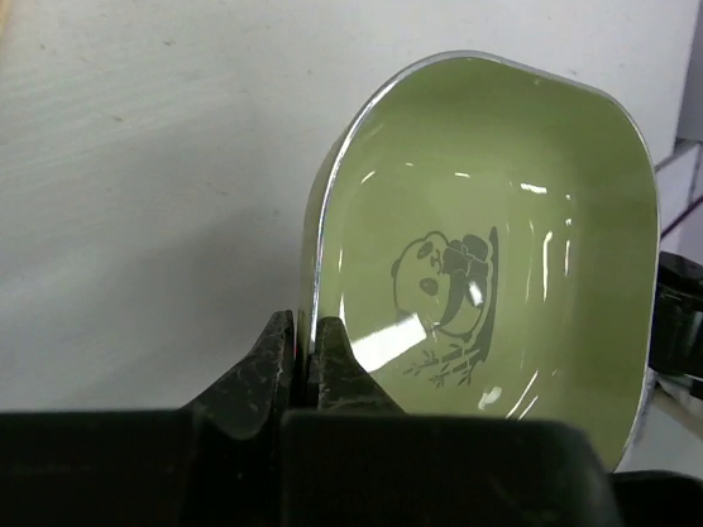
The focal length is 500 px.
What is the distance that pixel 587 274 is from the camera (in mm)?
206

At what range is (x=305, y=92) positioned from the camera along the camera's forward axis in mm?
246

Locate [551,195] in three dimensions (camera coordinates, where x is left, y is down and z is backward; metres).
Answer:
(-0.079, -0.027, -0.200)

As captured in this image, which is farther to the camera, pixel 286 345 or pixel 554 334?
pixel 554 334

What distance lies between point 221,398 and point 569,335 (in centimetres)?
16.7

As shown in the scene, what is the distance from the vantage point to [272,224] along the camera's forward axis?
0.257 meters

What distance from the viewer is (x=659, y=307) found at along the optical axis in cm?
39.5

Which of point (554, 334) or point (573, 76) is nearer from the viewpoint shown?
point (554, 334)

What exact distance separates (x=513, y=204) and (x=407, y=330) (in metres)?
0.067

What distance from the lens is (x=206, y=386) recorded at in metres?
0.260

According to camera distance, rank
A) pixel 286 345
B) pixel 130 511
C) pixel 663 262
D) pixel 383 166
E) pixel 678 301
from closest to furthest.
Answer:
pixel 130 511 < pixel 286 345 < pixel 383 166 < pixel 678 301 < pixel 663 262

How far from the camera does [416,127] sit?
167mm

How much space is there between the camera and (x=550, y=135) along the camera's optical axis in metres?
0.184

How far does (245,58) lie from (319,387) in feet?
0.585

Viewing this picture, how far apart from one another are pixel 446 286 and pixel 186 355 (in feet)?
0.460

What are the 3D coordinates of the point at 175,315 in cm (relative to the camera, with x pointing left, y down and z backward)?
(8.5, 2.5, -23.6)

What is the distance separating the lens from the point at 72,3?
17.2 cm

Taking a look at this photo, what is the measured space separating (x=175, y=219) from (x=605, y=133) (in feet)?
0.579

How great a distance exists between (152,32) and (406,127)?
0.110m

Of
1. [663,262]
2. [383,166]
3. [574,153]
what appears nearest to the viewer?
[383,166]

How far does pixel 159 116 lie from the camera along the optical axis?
20.4 centimetres

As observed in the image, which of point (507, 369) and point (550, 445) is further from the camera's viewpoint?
point (507, 369)

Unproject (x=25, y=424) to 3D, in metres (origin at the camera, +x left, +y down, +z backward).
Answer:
(0.023, 0.011, -0.033)
